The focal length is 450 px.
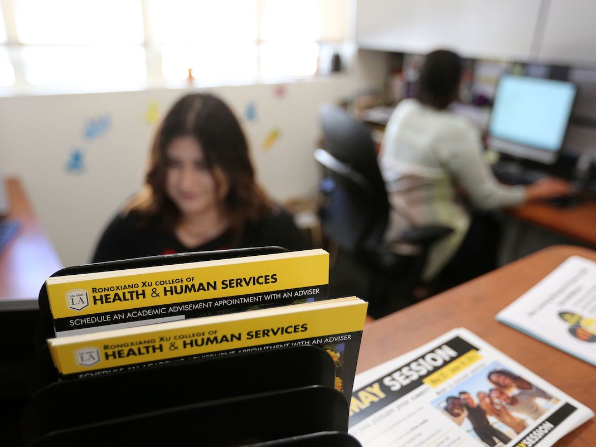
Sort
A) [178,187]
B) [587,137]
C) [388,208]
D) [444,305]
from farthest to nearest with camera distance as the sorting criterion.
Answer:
1. [587,137]
2. [388,208]
3. [178,187]
4. [444,305]

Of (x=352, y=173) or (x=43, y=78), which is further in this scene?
(x=43, y=78)

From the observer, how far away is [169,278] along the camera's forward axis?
38 cm

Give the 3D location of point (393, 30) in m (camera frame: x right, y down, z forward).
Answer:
(0.55, -1.11, 2.55)

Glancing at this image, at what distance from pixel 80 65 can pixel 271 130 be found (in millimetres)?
1068

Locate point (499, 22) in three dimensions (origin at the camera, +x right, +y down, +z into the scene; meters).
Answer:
(0.91, -0.91, 2.00)

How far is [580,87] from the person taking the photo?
2035 millimetres

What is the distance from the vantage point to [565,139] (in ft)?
6.59

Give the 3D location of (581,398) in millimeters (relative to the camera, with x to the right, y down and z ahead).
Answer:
(407, 252, 631)

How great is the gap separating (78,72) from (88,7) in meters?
0.32

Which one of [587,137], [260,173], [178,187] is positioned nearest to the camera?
[178,187]

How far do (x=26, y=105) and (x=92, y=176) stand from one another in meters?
0.43

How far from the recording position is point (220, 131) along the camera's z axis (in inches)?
46.1

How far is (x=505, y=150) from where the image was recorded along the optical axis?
225 centimetres

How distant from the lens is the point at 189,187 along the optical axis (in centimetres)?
117

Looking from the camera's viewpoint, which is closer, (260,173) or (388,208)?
(388,208)

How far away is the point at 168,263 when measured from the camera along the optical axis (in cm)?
41

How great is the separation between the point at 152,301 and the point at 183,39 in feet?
7.85

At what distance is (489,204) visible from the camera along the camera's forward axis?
1.82 metres

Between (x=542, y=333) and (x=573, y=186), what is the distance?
5.05 ft

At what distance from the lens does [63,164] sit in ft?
7.30

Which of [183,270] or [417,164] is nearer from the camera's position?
[183,270]

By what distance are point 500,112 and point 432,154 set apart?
674 mm
